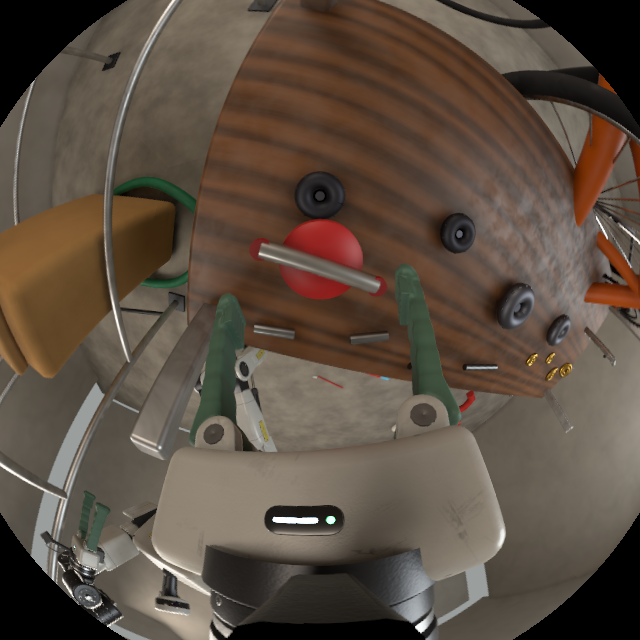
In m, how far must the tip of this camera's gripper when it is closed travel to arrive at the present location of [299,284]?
0.063

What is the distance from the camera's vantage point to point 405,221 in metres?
0.298

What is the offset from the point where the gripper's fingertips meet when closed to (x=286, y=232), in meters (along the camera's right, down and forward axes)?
(-0.045, -0.107, 0.131)

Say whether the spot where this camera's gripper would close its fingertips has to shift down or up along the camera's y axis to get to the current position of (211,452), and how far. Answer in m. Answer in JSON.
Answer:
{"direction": "down", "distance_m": 0.061}

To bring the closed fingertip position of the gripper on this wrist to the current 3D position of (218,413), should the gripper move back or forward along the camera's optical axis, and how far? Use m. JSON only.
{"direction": "back", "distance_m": 0.092}

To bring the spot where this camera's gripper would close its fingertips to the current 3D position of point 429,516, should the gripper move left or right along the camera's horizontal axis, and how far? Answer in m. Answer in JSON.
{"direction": "right", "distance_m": 0.028}

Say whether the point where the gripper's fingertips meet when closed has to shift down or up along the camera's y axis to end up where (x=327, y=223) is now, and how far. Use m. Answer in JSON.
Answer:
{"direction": "up", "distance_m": 0.073}

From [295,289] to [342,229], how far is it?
82mm

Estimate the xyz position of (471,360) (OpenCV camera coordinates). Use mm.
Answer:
(394, 105, 487)

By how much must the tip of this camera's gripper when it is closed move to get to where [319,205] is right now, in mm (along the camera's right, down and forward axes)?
(2, -129, 92)

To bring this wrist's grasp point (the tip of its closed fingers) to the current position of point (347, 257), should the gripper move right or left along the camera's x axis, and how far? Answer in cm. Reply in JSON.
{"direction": "right", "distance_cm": 3.0}

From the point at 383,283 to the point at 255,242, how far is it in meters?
0.134

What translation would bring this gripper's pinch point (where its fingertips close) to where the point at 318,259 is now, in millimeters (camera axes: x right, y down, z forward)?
(2, -38, 34)

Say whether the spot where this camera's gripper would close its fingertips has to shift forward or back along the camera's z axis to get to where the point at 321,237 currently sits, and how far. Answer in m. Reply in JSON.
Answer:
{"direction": "forward", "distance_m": 0.029}

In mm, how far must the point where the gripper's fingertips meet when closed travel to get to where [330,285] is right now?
62

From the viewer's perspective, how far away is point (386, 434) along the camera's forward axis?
2.334m

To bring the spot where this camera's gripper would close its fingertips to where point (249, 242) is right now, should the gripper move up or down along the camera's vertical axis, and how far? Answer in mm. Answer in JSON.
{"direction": "up", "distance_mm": 96}

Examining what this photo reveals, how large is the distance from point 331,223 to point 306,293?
8.0 centimetres

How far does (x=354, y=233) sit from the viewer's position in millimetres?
310

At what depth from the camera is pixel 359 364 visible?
0.469 metres
